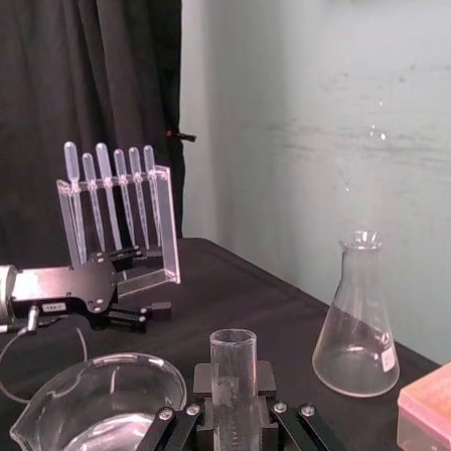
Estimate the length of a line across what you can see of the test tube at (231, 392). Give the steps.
Actual size ≈ 1.7 cm
Edge pixels: (212, 393), (257, 391)
Size in pixels = √((257 - 212)² + (393 - 391)²) = 45 px
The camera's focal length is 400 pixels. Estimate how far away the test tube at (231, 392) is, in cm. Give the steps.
Depth = focal length · actual size / size in pixels = 400 · 1.7 / 45 = 15.1 cm
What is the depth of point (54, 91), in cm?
104.5
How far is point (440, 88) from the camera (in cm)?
61.5
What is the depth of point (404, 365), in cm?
42.3
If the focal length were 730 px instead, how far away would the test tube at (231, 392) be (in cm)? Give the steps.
Depth = focal length · actual size / size in pixels = 730 · 1.7 / 45 = 27.6 cm
